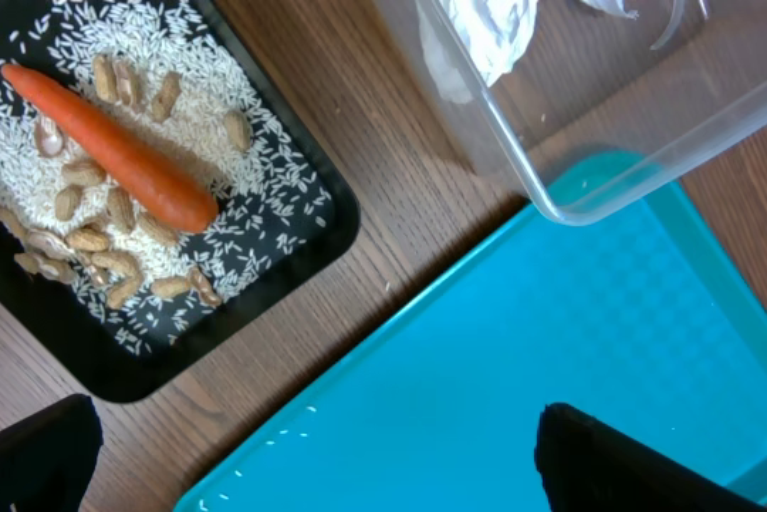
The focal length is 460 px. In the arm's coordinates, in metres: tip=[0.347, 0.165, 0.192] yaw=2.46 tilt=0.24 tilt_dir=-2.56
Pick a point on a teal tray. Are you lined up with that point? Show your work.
Teal tray: pixel (600, 317)
Where the gripper would land: (294, 240)
Offset right in the image ≈ 0.206 m
Offset up in the image ≈ -0.053 m
Image right, in the arm's axes = (cos(yaw), sin(yaw)) = (cos(2.46), sin(2.46)) = (-0.777, 0.630)
Image up, in the arm's axes = (-sin(yaw), cos(yaw)) = (-0.630, -0.777)
Move = offset right × image right + offset up × image up = 0.206 × (-0.777, 0.630) + (-0.053) × (-0.630, -0.777) = (-0.127, 0.171) m
Target = tip + move = (0.347, 0.165) + (-0.127, 0.171) = (0.220, 0.336) m
Length of the move = √((-0.127)² + 0.171²) = 0.213 m
Lined up (within 0.02 m)? 0.213 ≥ 0.02, so no
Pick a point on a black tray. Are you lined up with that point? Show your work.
Black tray: pixel (121, 376)
Where the gripper would land: (294, 240)
Offset right in the image ≈ -0.108 m
Offset up in the image ≈ -0.083 m
Image right, in the arm's axes = (cos(yaw), sin(yaw)) = (cos(2.46), sin(2.46)) = (-0.777, 0.630)
Image up, in the arm's axes = (-sin(yaw), cos(yaw)) = (-0.630, -0.777)
Move = offset right × image right + offset up × image up = -0.108 × (-0.777, 0.630) + (-0.083) × (-0.630, -0.777) = (0.136, -0.004) m
Target = tip + move = (0.347, 0.165) + (0.136, -0.004) = (0.483, 0.161) m
Length of the move = √(0.136² + (-0.004)²) = 0.136 m
Lined up (within 0.02 m)? 0.136 ≥ 0.02, so no
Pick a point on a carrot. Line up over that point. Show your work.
Carrot: pixel (158, 184)
Where the gripper would land: (294, 240)
Offset right in the image ≈ -0.074 m
Offset up in the image ≈ 0.035 m
Image right, in the arm's axes = (cos(yaw), sin(yaw)) = (cos(2.46), sin(2.46)) = (-0.777, 0.630)
Image up, in the arm's axes = (-sin(yaw), cos(yaw)) = (-0.630, -0.777)
Move = offset right × image right + offset up × image up = -0.074 × (-0.777, 0.630) + 0.035 × (-0.630, -0.777) = (0.035, -0.074) m
Target = tip + move = (0.347, 0.165) + (0.035, -0.074) = (0.382, 0.091) m
Length of the move = √(0.035² + (-0.074)²) = 0.082 m
Lined up already (within 0.02 m)? 0.082 ≥ 0.02, so no
